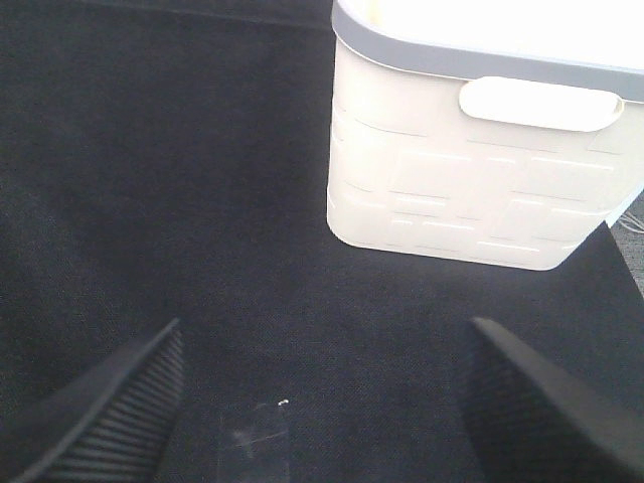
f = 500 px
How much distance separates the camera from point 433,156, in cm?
about 33.6 cm
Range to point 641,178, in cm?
about 33.2 cm
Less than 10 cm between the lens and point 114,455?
yes
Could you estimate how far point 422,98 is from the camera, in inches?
about 11.7 in
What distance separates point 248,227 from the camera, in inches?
about 17.3 in
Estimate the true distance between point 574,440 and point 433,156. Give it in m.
about 0.276 m
